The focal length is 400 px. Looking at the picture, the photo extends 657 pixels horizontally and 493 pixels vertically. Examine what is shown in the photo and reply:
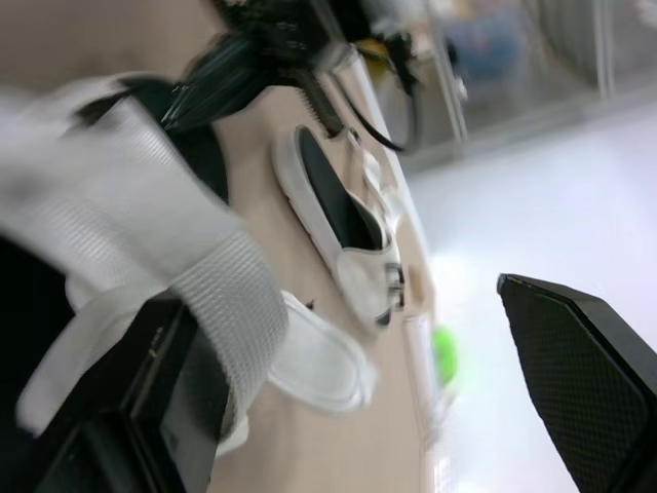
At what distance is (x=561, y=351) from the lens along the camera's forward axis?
76 millimetres

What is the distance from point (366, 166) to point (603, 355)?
522 millimetres

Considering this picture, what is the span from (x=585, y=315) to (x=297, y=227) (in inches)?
12.15

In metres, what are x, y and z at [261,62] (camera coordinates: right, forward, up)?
(-0.034, 0.197, 0.092)

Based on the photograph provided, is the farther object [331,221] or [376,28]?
[331,221]

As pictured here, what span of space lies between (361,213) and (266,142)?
115 mm

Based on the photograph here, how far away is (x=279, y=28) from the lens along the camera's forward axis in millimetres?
195

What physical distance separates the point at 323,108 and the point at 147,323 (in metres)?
0.174

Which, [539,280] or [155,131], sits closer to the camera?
[539,280]

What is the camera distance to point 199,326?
0.071 m

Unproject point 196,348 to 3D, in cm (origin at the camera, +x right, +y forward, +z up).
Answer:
(-2.3, 6.8, -1.7)

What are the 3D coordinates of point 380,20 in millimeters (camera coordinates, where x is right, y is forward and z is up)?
(26, 202, 116)

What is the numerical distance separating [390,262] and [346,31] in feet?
0.752

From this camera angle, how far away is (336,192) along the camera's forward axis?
0.379 meters

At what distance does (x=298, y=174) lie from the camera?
13.00 inches

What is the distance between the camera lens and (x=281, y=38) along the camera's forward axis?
19.4 cm

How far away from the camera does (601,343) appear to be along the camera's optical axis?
66mm

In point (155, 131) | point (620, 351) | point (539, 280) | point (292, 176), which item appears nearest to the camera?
point (620, 351)

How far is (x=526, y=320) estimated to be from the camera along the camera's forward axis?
90 mm

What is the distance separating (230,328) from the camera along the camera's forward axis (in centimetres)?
7.8

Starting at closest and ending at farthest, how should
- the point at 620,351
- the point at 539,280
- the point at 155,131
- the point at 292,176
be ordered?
the point at 620,351 < the point at 539,280 < the point at 155,131 < the point at 292,176

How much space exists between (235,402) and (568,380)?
0.063 m

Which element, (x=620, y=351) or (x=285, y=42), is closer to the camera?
(x=620, y=351)
